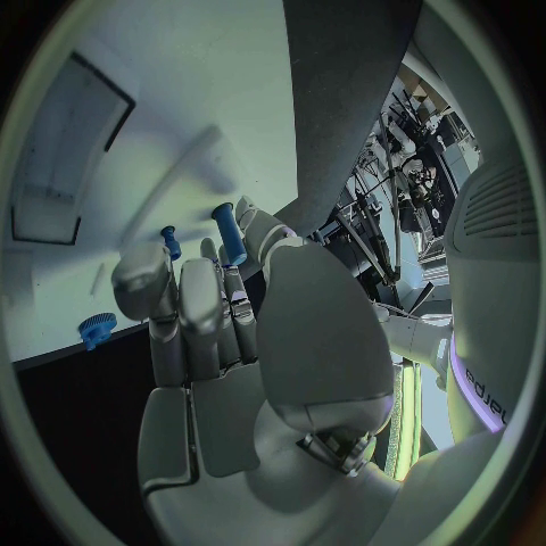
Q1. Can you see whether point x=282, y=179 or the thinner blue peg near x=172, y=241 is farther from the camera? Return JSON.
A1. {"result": "point x=282, y=179"}

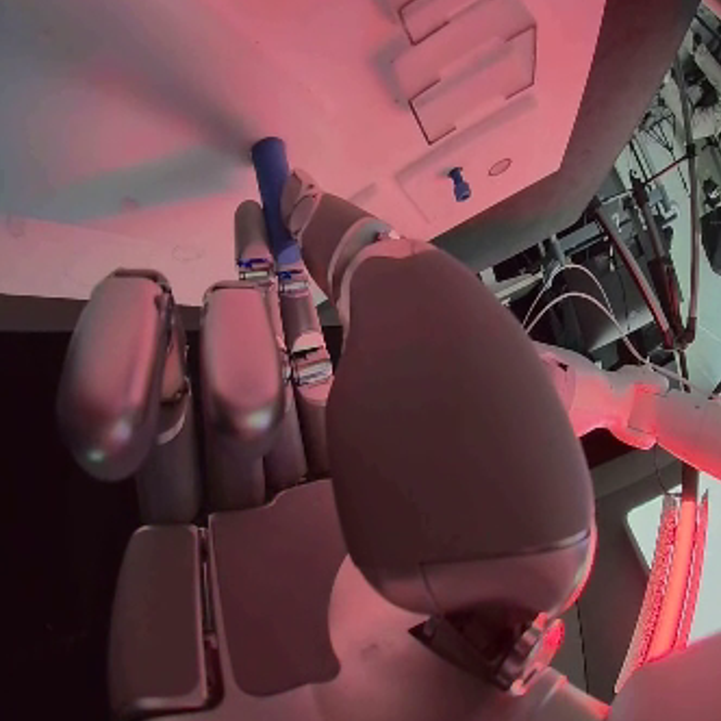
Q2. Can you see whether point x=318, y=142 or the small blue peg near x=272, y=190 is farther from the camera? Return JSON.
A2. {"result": "point x=318, y=142"}

